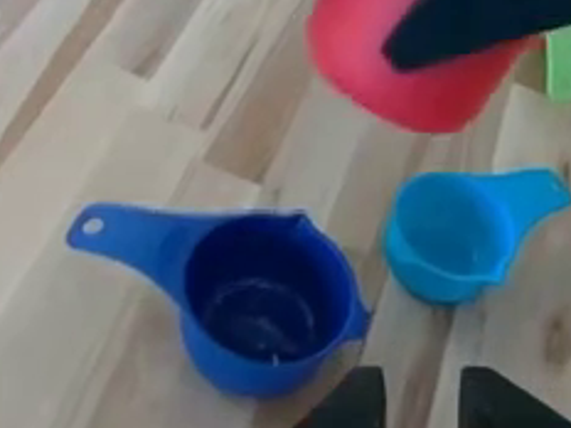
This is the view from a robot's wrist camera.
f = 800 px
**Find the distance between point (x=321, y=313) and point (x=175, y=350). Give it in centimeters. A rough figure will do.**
8 cm

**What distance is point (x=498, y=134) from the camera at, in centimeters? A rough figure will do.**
54 cm

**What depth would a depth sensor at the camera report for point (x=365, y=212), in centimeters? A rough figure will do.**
48 cm

